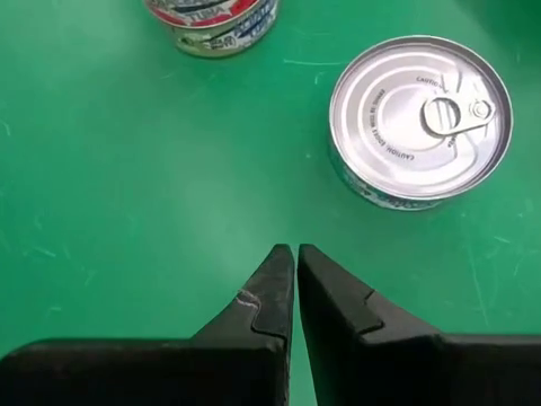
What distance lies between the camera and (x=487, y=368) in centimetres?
3.6

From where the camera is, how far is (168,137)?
227mm

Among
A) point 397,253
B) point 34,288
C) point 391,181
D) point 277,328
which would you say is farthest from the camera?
point 34,288

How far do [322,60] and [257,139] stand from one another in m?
0.064

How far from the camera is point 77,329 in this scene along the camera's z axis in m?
0.210

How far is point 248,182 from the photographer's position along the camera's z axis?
21.5cm

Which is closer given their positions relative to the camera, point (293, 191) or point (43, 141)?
point (293, 191)

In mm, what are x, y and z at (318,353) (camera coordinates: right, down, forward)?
(11, 34, 83)

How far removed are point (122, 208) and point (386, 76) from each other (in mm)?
167

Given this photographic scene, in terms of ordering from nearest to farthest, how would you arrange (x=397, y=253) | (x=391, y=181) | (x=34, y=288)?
(x=391, y=181)
(x=397, y=253)
(x=34, y=288)

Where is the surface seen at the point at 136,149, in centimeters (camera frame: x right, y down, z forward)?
(-8.3, -3.3, 22.8)

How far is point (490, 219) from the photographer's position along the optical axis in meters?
0.194

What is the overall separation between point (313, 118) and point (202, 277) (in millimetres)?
112

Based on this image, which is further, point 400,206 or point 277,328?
point 400,206

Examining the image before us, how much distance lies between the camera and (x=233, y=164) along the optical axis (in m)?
0.218

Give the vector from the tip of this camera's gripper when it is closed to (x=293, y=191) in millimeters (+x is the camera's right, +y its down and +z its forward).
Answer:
(4, -25, 101)

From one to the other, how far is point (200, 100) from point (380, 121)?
112 mm

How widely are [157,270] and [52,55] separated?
170 mm

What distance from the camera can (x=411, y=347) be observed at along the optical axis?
0.045m

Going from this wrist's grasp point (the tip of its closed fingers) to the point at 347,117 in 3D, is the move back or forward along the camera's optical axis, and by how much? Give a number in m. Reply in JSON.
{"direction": "forward", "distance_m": 0.073}

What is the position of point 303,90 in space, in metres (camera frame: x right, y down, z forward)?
(0.020, -0.068, 0.223)

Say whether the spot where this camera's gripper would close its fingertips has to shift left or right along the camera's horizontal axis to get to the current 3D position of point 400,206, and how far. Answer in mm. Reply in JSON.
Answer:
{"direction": "right", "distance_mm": 57}

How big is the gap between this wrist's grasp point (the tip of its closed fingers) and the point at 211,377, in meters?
0.076

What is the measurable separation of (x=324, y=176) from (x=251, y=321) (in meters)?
0.155

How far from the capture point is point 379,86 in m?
0.184

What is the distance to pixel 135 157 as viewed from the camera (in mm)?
227
